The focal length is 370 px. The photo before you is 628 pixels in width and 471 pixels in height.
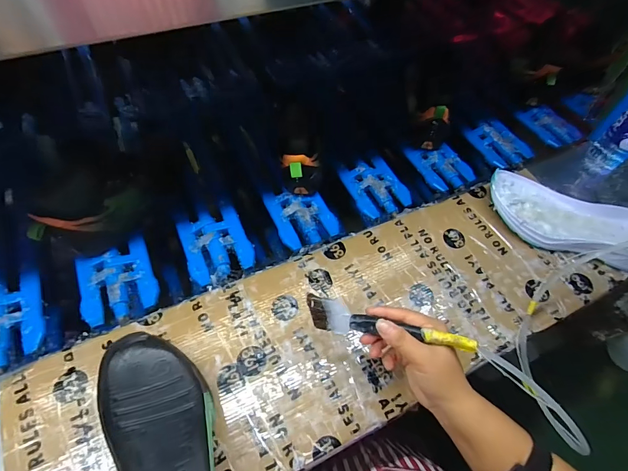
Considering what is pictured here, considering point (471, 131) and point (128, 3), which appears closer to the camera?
point (128, 3)

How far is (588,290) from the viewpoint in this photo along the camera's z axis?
506 millimetres

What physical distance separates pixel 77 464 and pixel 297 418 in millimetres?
222

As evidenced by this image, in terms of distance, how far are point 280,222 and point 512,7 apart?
3.250 ft

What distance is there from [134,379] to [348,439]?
240 mm

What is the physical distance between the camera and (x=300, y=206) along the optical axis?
60.7 cm

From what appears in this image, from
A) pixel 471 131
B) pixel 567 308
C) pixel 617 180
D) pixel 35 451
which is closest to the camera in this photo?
pixel 35 451

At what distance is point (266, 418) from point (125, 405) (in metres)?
0.144

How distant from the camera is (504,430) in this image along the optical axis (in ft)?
1.093

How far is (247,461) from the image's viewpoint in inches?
15.41

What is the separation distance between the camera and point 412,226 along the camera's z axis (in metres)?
0.548

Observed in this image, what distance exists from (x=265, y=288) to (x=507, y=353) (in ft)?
1.064

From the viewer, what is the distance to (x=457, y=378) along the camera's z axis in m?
0.348

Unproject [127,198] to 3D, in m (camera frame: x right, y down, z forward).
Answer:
(-0.266, -0.054, 0.552)

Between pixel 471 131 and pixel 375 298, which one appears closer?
pixel 375 298

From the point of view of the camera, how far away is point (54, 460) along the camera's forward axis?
1.285 ft

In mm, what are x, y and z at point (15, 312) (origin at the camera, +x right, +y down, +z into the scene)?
(-391, 102, 517)

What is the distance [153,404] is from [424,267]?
36.8cm

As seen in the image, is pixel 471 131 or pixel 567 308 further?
pixel 471 131

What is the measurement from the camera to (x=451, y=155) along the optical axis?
0.688 m

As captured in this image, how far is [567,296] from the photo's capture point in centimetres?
50.1

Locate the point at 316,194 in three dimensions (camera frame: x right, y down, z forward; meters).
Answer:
(0.006, -0.070, 0.634)

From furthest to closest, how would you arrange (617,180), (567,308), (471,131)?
(471,131)
(617,180)
(567,308)
